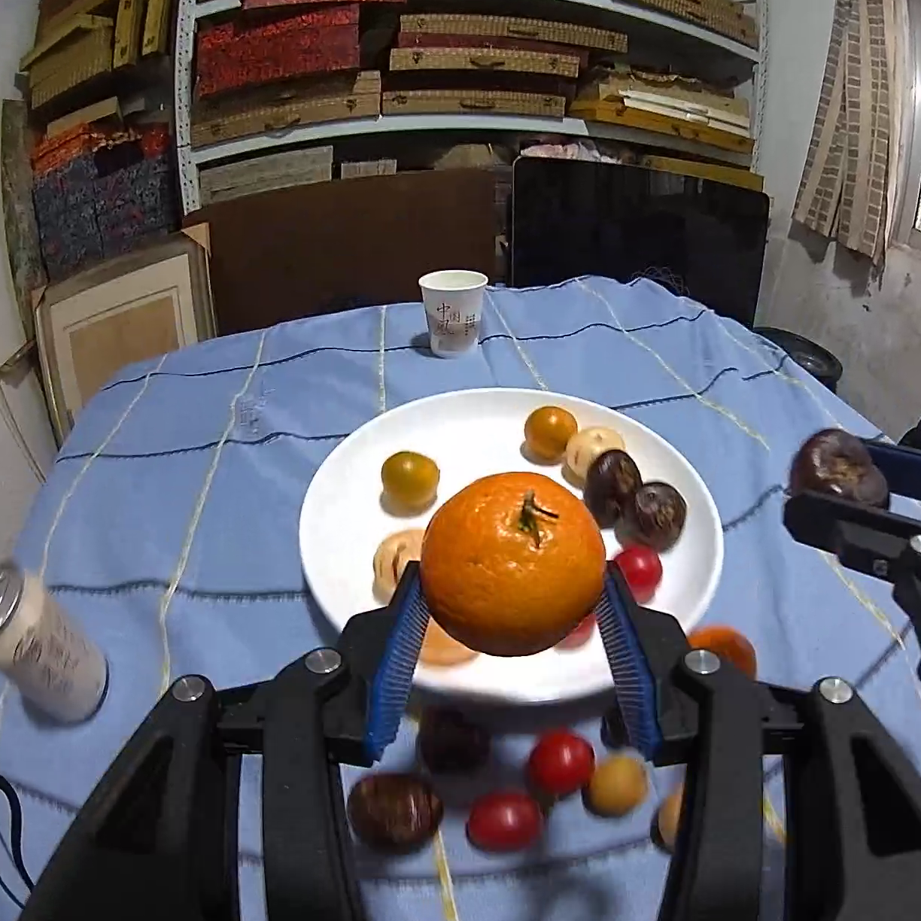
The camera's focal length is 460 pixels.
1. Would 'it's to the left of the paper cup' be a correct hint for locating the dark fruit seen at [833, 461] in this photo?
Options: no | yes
no
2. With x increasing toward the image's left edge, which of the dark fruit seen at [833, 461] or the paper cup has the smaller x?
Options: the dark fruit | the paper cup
the dark fruit
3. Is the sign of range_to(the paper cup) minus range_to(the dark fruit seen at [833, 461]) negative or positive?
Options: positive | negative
positive
